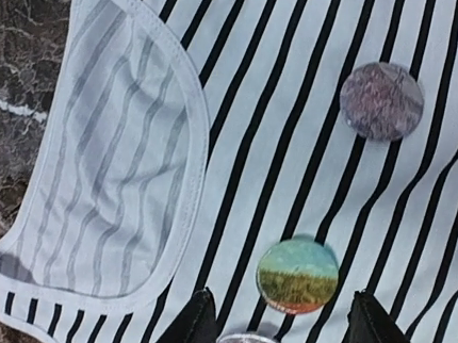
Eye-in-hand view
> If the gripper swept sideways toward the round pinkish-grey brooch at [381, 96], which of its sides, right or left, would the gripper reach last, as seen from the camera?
right
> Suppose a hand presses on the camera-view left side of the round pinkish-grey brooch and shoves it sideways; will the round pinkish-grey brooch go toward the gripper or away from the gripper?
away from the gripper
